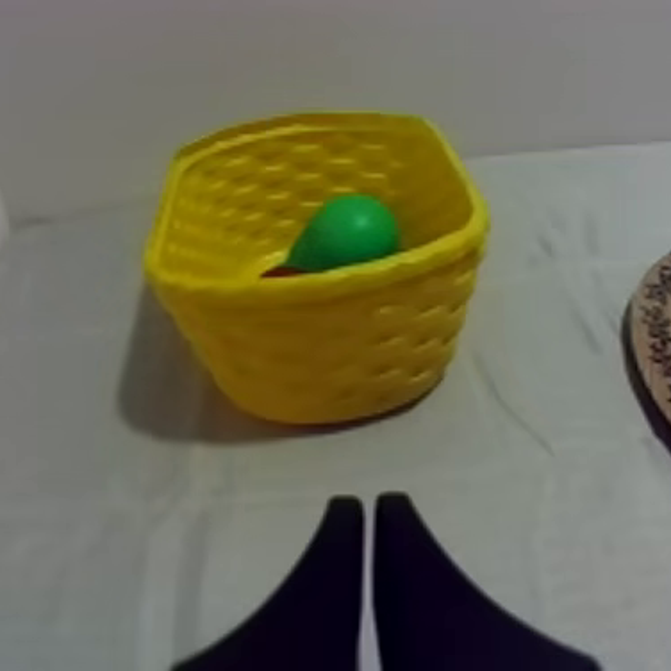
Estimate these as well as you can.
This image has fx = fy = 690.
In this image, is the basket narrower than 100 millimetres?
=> no
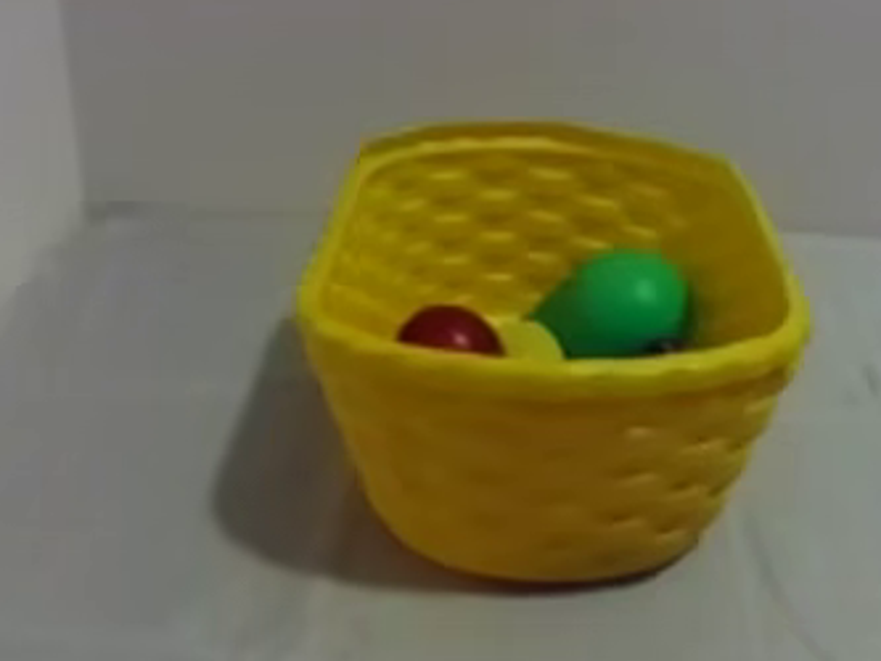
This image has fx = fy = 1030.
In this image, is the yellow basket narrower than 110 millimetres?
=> no
